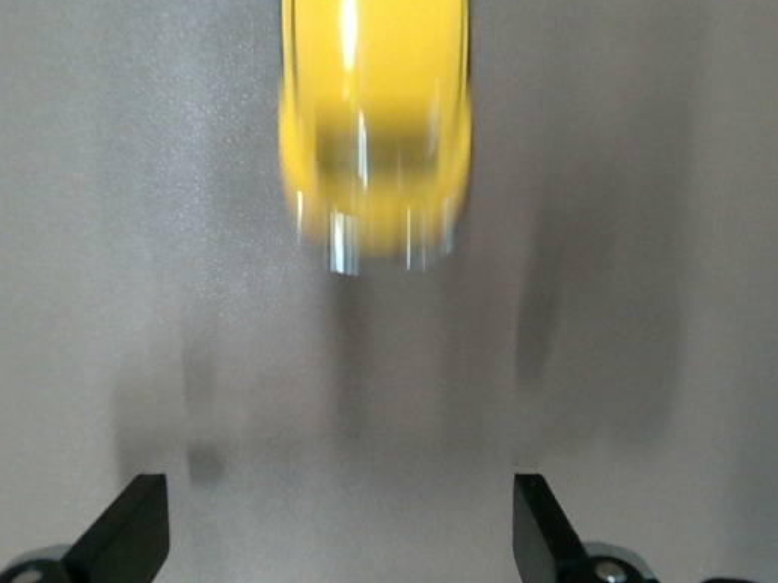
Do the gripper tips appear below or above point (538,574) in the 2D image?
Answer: Above.
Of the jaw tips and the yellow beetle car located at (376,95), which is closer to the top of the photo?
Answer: The yellow beetle car located at (376,95).
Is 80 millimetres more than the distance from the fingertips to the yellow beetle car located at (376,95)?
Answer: Nope.
